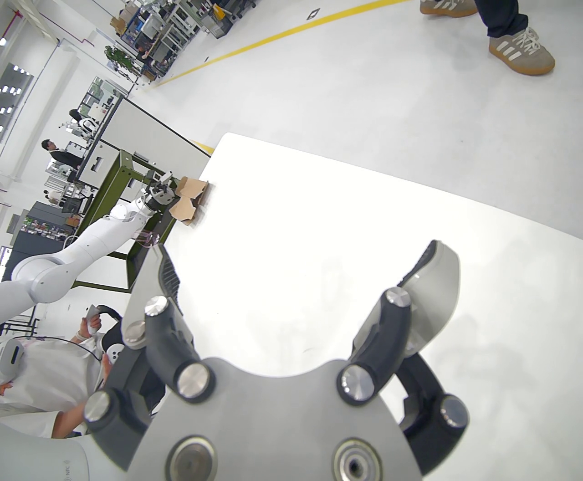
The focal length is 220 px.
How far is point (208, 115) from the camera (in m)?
2.591
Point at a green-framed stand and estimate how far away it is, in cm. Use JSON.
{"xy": [122, 172], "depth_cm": 87.9}
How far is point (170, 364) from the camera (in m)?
0.062
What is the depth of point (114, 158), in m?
1.401
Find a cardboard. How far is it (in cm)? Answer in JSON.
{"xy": [191, 189], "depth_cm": 70.3}
